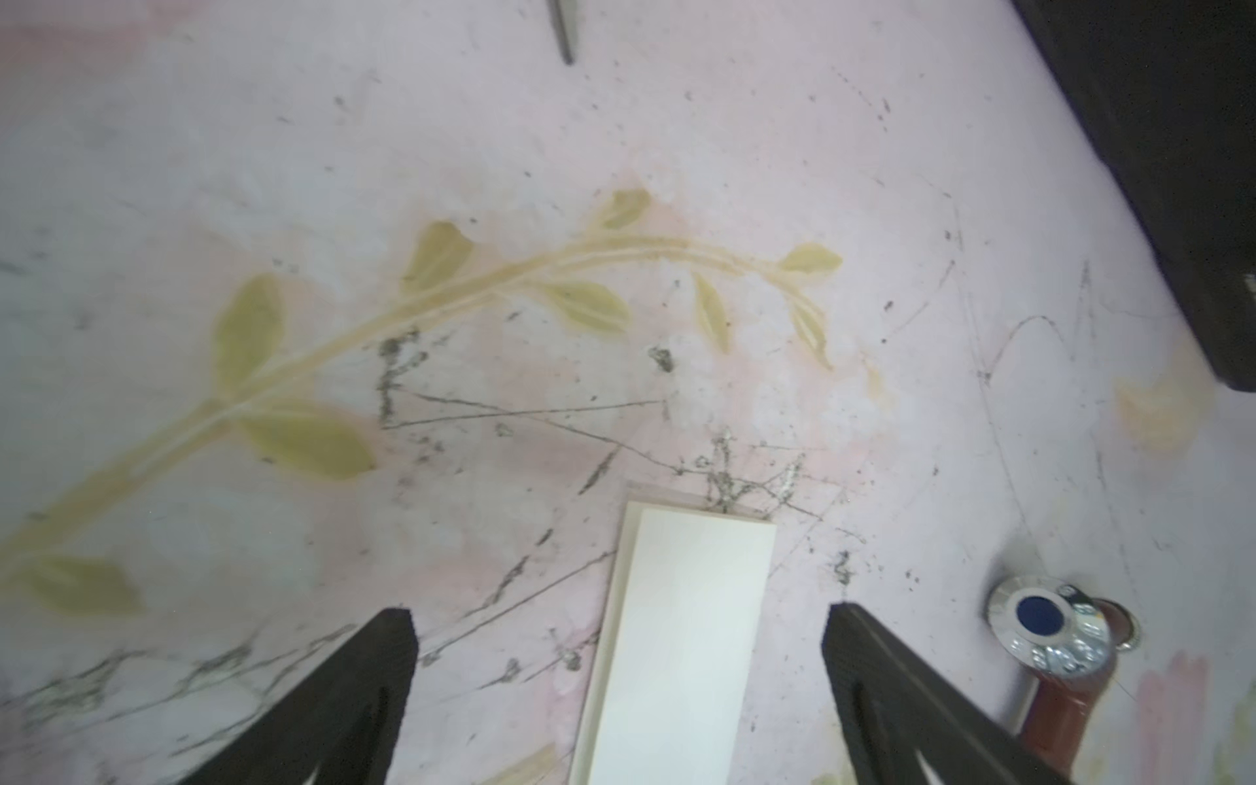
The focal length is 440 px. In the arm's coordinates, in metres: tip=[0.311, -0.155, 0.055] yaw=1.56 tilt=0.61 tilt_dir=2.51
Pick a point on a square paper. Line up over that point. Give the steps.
Square paper: at (679, 646)
Spot straight below the gripper: (569, 562)
Gap right in the image ≈ 0.038 m
Gap up in the image ≈ -0.033 m
Image right, in the arm's axes = (cos(yaw), sin(yaw)) = (cos(1.56), sin(1.56)) = (0.011, 1.000)
Image up, in the arm's axes = (-sin(yaw), cos(yaw)) = (-1.000, 0.011)
Move = gap right × image right + gap up × image up = 0.038 × (0.011, 1.000) + (-0.033) × (-1.000, 0.011) = (0.033, 0.038) m
Goal = tip + move = (0.311, -0.155) + (0.033, 0.038) = (0.344, -0.117) m
Length of the move = √(0.033² + 0.038²) = 0.050 m
Lined up to begin with (within 0.02 m)? 0.050 ≥ 0.02, so no
